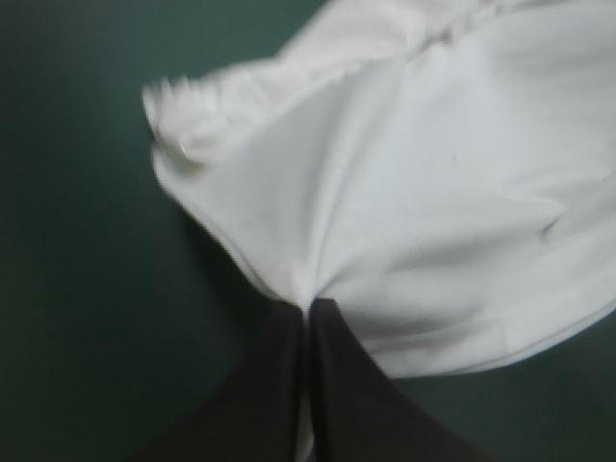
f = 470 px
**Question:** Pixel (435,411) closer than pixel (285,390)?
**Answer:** No

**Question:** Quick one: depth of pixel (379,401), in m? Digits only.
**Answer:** 0.074

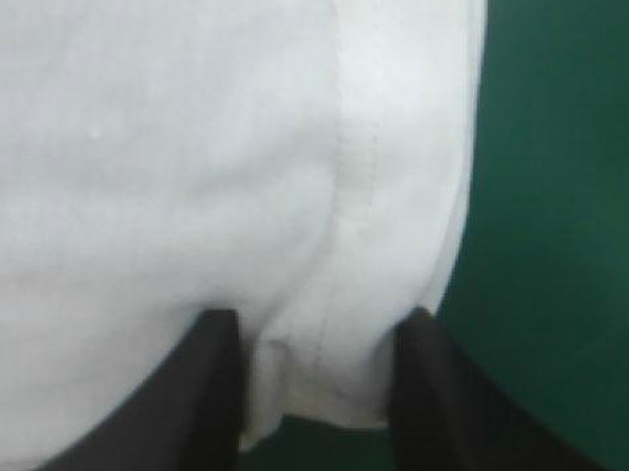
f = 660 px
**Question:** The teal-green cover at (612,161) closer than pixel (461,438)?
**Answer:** No

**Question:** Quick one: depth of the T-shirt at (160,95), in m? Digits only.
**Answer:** 0.100

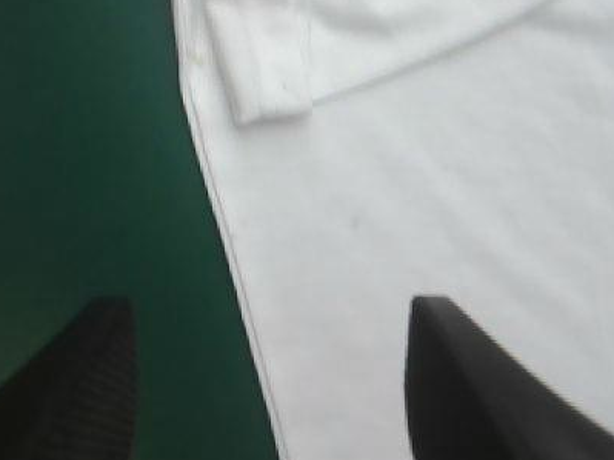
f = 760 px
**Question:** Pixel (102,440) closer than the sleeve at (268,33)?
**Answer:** Yes

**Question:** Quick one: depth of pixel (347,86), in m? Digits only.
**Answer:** 0.293

